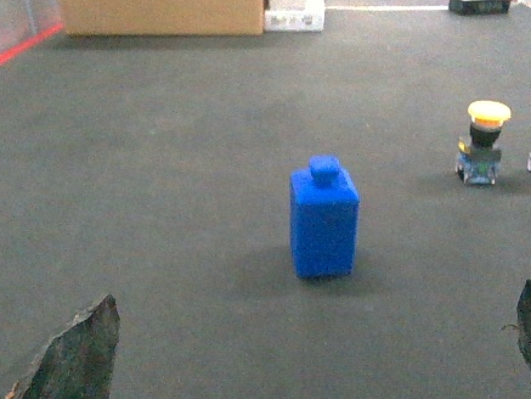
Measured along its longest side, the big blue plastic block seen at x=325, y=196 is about 9.4 cm.
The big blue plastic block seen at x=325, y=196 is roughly 4.9 cm across.
